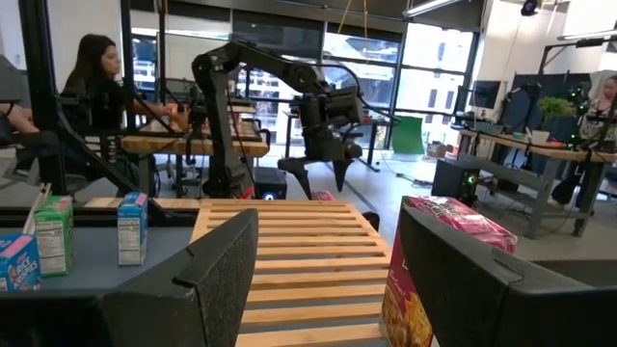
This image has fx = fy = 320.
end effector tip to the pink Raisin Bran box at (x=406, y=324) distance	13.9 centimetres
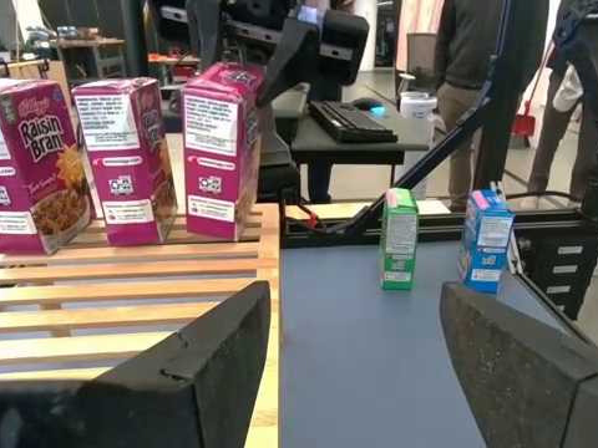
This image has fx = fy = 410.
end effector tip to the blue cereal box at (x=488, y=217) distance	44.0 centimetres
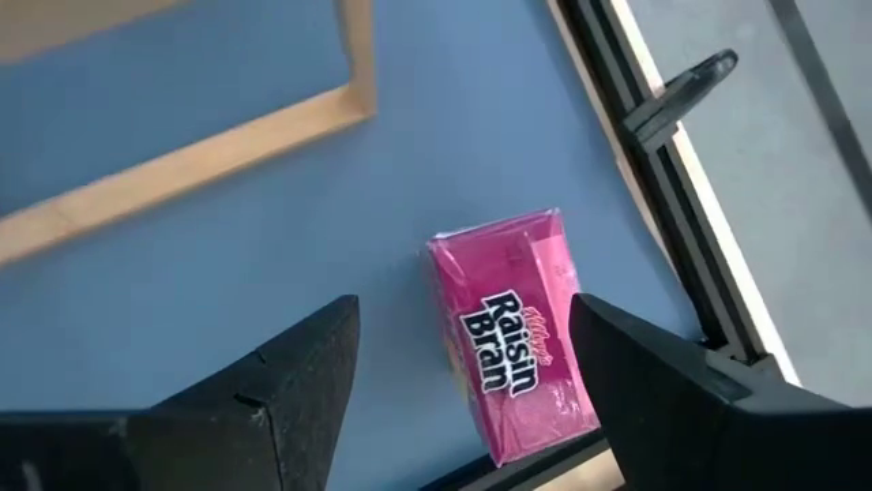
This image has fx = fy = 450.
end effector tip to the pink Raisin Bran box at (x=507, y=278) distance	2.5 centimetres
